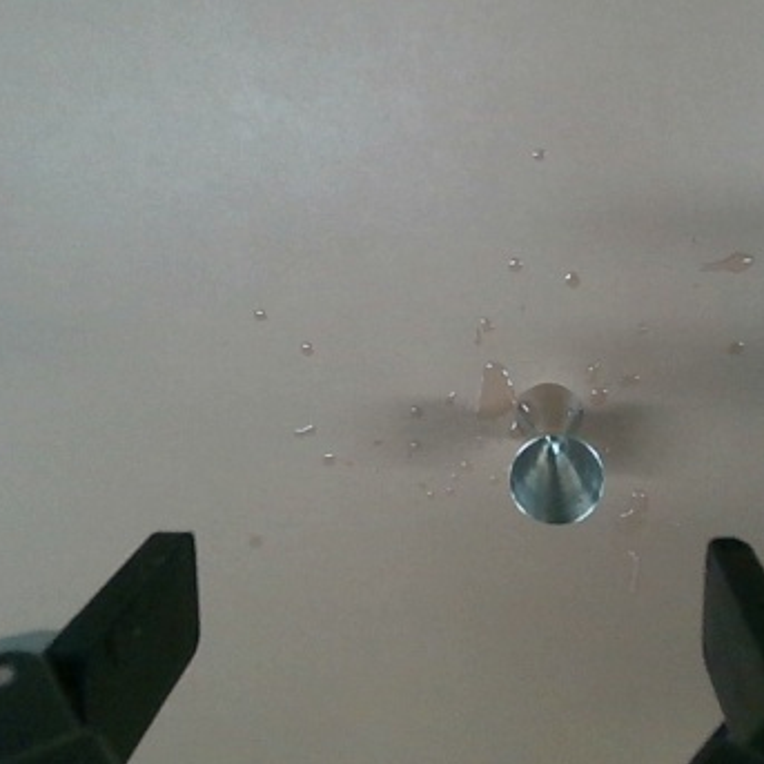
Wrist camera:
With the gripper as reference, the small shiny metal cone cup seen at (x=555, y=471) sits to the right.
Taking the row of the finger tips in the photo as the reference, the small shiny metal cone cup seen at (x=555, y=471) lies above it.
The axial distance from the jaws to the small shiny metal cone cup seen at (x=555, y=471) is 10.6 inches.
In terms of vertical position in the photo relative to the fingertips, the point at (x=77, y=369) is further up.
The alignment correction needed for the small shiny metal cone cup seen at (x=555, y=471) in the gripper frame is 1.4 inches right and 2.8 inches down.
